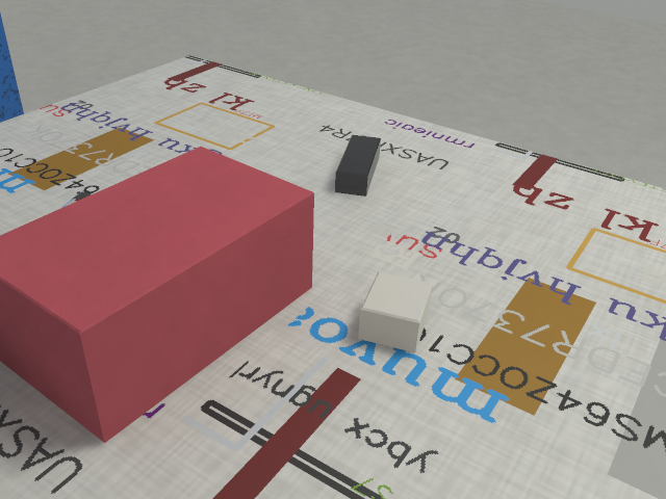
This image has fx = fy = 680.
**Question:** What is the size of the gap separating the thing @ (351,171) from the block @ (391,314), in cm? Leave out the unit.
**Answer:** 11.8

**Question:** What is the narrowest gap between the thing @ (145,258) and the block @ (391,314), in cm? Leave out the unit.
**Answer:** 3.7

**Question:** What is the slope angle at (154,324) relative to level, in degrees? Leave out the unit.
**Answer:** 90

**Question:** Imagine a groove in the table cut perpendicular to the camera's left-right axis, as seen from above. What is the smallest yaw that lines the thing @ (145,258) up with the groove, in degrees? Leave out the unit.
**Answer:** 36

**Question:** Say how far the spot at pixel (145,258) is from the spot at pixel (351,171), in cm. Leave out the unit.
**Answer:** 20.7

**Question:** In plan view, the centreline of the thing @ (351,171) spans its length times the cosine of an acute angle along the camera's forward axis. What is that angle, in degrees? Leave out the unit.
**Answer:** 10

